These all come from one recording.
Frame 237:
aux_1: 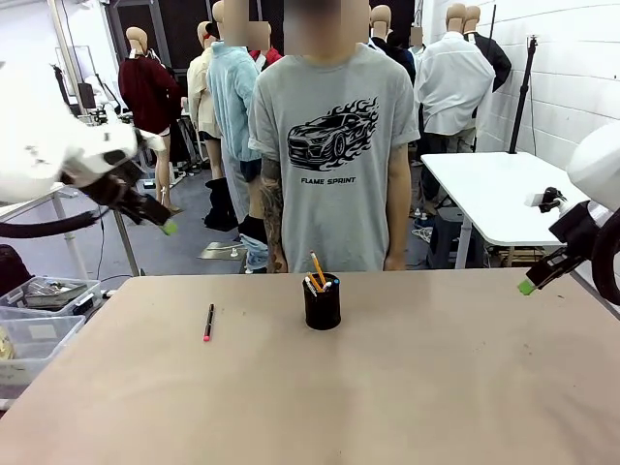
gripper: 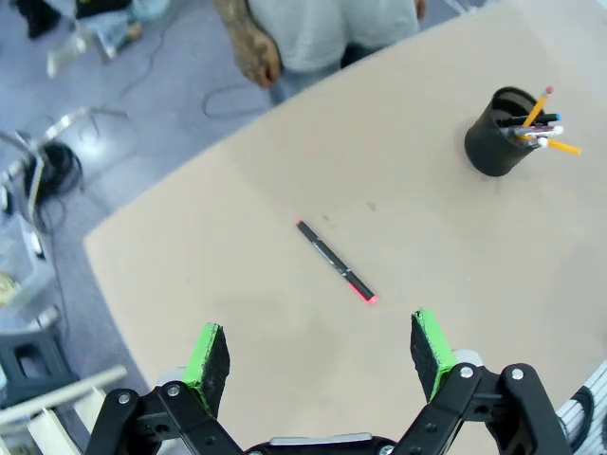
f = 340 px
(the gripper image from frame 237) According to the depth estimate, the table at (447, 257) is 39.6 cm from the camera.
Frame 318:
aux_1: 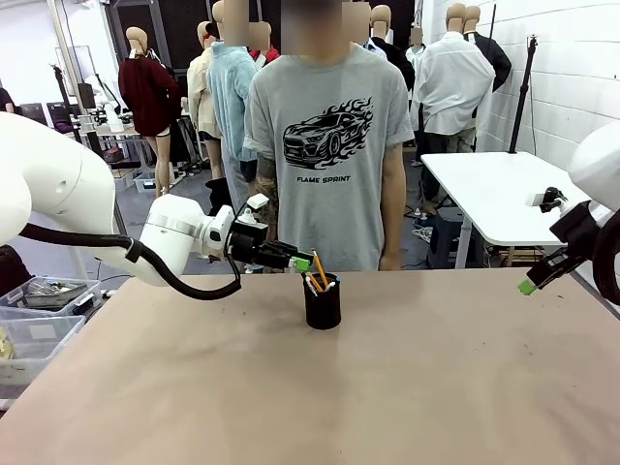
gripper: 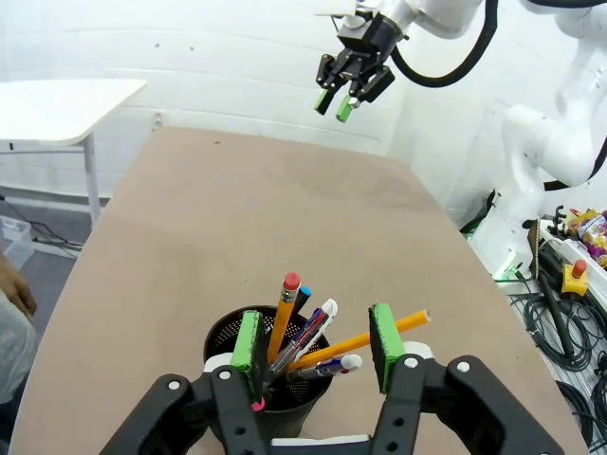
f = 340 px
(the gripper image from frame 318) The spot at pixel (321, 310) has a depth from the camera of 21.1 cm.
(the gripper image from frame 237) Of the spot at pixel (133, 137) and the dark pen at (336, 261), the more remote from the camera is the spot at pixel (133, 137).
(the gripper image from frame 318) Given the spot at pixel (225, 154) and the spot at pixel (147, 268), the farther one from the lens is the spot at pixel (225, 154).
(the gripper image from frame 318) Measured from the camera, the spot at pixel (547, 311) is 68.4 cm away.
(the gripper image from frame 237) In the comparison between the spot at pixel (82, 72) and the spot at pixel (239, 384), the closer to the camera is the spot at pixel (239, 384).
